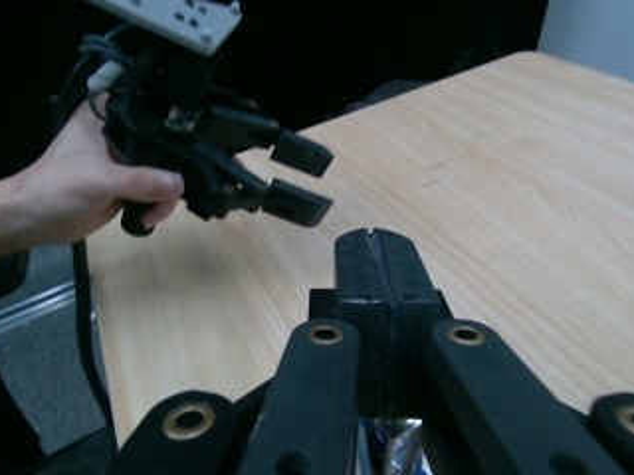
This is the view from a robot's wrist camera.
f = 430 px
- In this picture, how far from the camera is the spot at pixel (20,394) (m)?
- About 1.047 m from the camera.
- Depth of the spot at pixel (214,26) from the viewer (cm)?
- That's 23.0 cm.
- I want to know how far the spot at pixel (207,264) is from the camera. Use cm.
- I'd estimate 35.1 cm.
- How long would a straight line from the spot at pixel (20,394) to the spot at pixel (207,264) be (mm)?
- About 995 mm apart.
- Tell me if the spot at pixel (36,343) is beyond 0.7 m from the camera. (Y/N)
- Y
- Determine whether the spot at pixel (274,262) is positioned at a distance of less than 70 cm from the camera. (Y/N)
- Y
